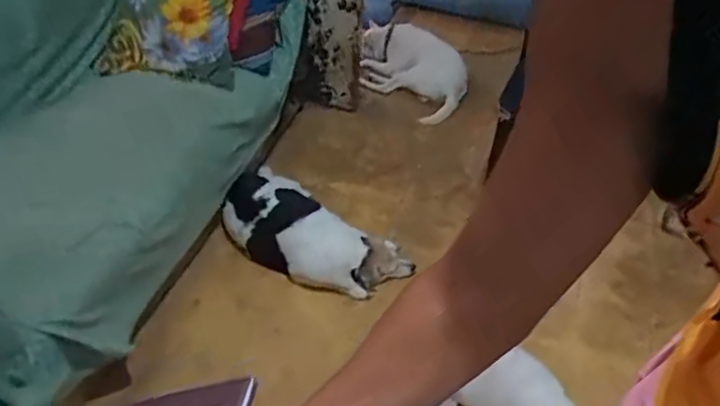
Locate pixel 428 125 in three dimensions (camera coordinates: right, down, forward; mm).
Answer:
(269, -301, 2193)

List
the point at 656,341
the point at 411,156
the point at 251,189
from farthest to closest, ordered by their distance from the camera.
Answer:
the point at 411,156 → the point at 251,189 → the point at 656,341

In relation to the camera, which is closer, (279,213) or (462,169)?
(279,213)

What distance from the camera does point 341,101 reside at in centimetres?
235.0

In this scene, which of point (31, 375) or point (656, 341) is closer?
point (31, 375)

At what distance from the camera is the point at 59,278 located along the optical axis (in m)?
1.173

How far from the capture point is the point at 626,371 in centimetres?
143.8

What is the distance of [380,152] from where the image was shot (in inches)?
78.56

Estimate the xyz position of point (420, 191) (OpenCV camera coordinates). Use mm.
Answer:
(205, -40, 1910)

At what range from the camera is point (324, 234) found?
1.681 m

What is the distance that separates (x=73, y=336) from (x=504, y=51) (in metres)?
2.200

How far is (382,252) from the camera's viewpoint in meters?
1.615

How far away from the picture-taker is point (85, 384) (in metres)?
1.232

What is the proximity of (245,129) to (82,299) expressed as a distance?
0.686 m

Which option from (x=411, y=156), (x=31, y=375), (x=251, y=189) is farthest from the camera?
(x=411, y=156)

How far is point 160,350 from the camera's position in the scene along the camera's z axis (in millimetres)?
1394

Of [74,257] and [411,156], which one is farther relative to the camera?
[411,156]

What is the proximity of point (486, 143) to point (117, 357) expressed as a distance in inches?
59.71

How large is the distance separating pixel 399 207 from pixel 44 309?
1.065m

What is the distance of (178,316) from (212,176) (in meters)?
0.425

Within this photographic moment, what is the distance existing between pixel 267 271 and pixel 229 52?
2.182 ft

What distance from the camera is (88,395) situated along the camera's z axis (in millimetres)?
1253

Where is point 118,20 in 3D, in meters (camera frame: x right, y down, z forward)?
(-0.664, -0.502, 1.542)
